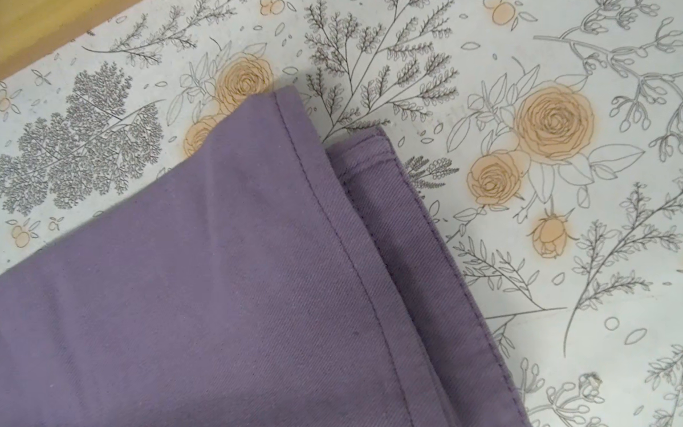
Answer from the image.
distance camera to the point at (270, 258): 8 inches
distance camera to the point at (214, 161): 9 inches
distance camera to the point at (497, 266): 7 inches
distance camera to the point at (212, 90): 10 inches
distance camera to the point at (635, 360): 6 inches
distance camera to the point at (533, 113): 8 inches
